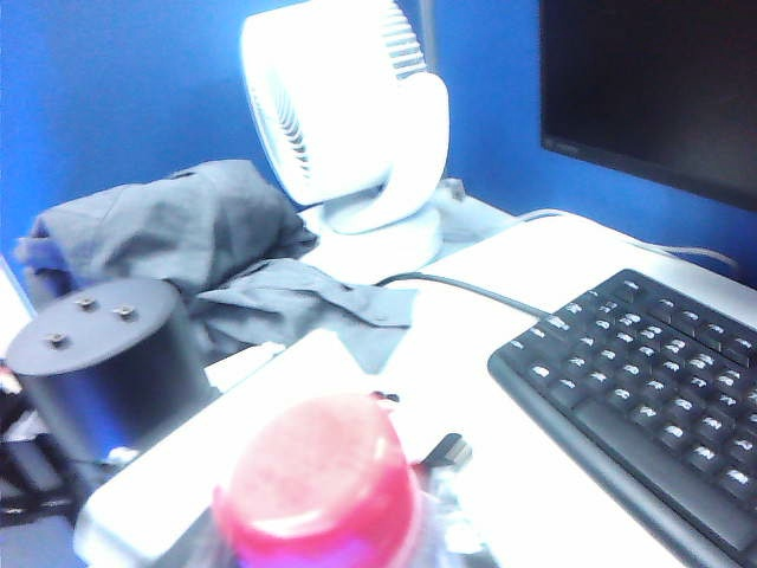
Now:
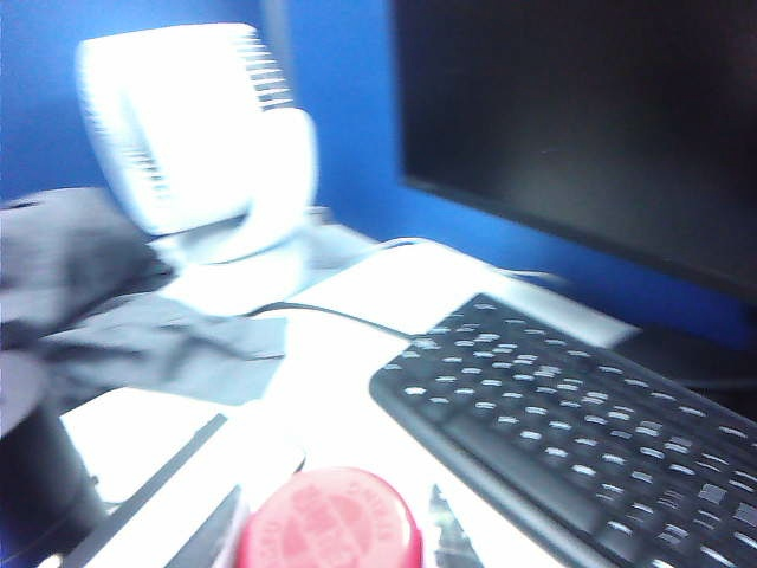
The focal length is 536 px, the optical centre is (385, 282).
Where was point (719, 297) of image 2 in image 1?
out of view
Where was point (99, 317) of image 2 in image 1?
[244, 279]
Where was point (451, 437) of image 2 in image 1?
[579, 426]
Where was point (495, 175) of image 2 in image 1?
[647, 134]
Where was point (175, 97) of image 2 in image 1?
[316, 69]
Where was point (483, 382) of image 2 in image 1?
[618, 368]
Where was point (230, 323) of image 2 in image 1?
[361, 291]
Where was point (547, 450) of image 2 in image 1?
[695, 450]
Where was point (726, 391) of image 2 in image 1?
out of view
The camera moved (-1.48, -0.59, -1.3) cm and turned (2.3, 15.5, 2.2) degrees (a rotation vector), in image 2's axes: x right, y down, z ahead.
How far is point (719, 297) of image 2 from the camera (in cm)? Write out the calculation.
In image 1: out of view, so can't triangulate
Estimated depth ≈ 44.1 cm
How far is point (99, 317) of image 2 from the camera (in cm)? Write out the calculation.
In image 1: (244, 279)
Lens distortion: small
With the camera's turn undone = (244, 279) rotated by (-2.3, -15.5, -2.2) degrees = (73, 311)
Parallax in x = 73 − 99 = -26 px
Pixels from centre = 73 − 385 = -312 px
Depth = (focal length × move right − pixels from centre × move ahead) / parallax = (536 × (-1.48) − (-312) × (-1.3)) / (-26) = (-793.28 − 405.6) / (-26) = -1198.88 / (-26) = 46.1 cm
